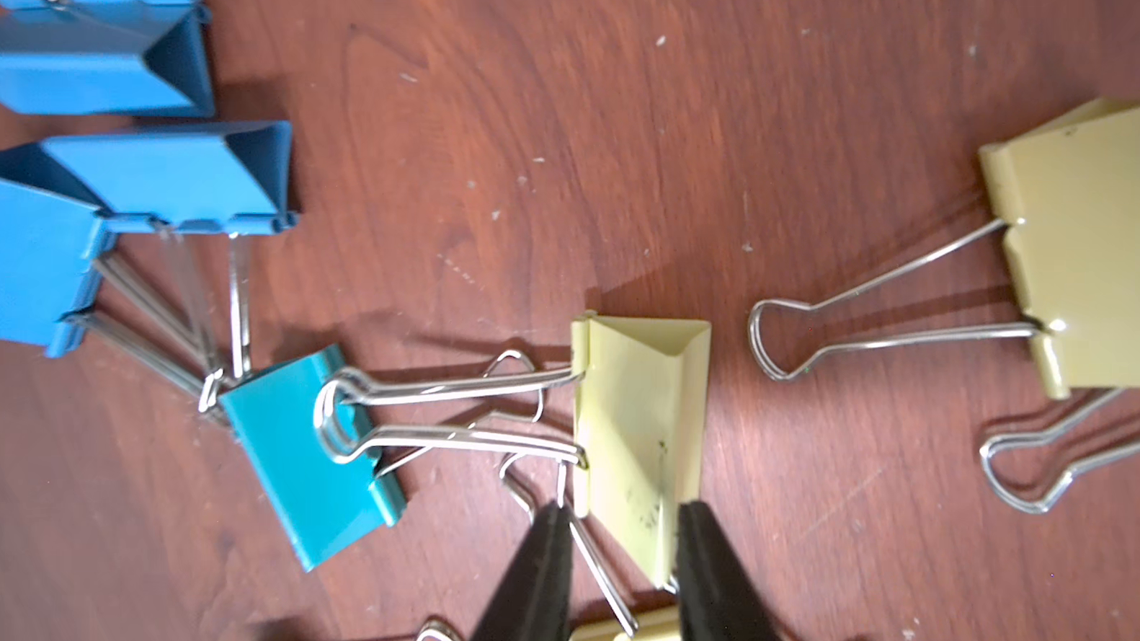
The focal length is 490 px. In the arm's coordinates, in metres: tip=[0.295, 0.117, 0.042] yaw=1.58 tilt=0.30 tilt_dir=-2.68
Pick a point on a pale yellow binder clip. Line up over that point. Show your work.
Pale yellow binder clip: pixel (633, 372)
Going straight down, the gripper lands at: (641, 487)
Error right in the picture ≈ -0.003 m
Error up in the picture ≈ 0.023 m
Picture right, in the arm's axes = (cos(yaw), sin(yaw)) = (cos(1.58), sin(1.58)) = (-0.009, 1.000)
Picture up, in the arm's axes = (-sin(yaw), cos(yaw)) = (-1.000, -0.009)
Move = error right × picture right + error up × picture up = -0.003 × (-0.009, 1.000) + 0.023 × (-1.000, -0.009) = (-0.023, -0.003) m
New position = tip + move = (0.295, 0.117) + (-0.023, -0.003) = (0.272, 0.114) m
Distance to move = √((-0.023)² + (-0.003)²) = 0.023 m
Lined up already (within 0.02 m)? 0.023 ≥ 0.02, so no
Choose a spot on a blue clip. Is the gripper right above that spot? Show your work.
Blue clip: pixel (100, 54)
Going straight down, the gripper lands at: (641, 487)
Error right in the picture ≈ -0.122 m
Error up in the picture ≈ 0.089 m
Picture right, in the arm's axes = (cos(yaw), sin(yaw)) = (cos(1.58), sin(1.58)) = (-0.009, 1.000)
Picture up, in the arm's axes = (-sin(yaw), cos(yaw)) = (-1.000, -0.009)
Move = error right × picture right + error up × picture up = -0.122 × (-0.009, 1.000) + 0.089 × (-1.000, -0.009) = (-0.088, -0.123) m
New position = tip + move = (0.295, 0.117) + (-0.088, -0.123) = (0.207, -0.006) m
Distance to move = √((-0.088)² + (-0.123)²) = 0.151 m
Lined up (within 0.02 m)? 0.151 ≥ 0.02, so no
